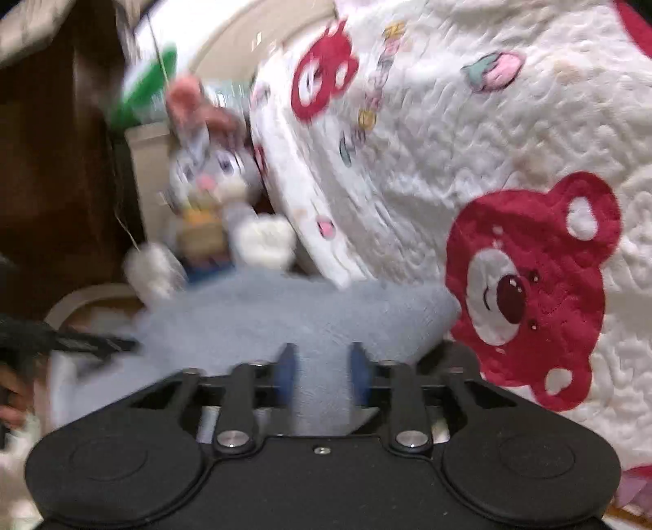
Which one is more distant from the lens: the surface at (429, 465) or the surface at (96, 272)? the surface at (96, 272)
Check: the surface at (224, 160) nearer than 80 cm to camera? yes
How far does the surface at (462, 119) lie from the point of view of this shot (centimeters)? ~26.1 cm
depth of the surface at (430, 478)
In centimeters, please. ~4.7 cm
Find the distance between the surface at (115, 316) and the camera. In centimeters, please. ~43.9 cm
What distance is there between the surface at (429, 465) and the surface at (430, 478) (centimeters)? ~0.4 cm
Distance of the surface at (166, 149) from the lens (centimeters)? ~57.3 cm
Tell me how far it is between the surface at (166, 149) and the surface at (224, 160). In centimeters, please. ~17.8 cm
